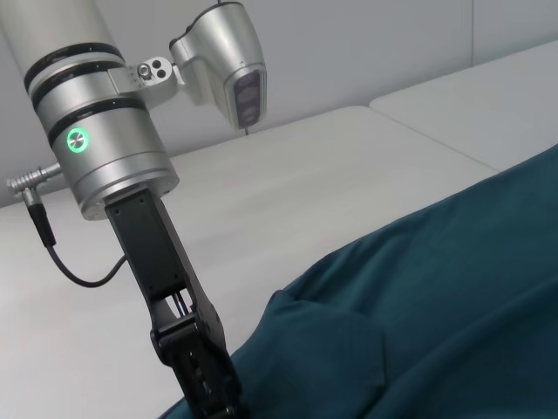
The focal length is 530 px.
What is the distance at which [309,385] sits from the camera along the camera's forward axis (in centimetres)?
33.1

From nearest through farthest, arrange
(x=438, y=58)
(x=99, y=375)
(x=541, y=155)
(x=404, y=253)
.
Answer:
1. (x=99, y=375)
2. (x=404, y=253)
3. (x=541, y=155)
4. (x=438, y=58)

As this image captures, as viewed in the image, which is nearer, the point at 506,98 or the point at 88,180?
the point at 88,180

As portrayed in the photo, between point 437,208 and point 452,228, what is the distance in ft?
0.11

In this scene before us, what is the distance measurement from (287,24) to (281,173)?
22.1 centimetres

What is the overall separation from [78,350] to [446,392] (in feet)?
0.91

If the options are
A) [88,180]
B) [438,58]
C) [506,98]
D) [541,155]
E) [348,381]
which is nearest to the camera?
[88,180]

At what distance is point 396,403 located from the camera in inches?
12.14

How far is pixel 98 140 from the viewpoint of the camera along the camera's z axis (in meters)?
0.29

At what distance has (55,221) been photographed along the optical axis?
617 millimetres

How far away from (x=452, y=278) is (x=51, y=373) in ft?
1.03

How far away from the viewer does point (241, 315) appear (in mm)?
420

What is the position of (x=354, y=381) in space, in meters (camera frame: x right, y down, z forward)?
(0.044, 0.108, 0.336)

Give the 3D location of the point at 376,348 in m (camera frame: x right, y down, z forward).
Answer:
(0.062, 0.093, 0.360)

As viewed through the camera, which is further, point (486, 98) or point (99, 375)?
point (486, 98)

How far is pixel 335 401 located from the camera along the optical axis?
0.32 metres

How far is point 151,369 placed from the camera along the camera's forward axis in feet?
1.26

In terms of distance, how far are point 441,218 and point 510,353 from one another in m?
0.17

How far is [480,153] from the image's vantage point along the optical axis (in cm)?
59.2

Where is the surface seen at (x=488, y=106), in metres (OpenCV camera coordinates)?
(0.268, -0.137, 0.698)

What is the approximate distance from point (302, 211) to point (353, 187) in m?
0.07

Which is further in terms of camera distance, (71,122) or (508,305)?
(508,305)

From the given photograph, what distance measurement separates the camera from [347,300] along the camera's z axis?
0.40 m
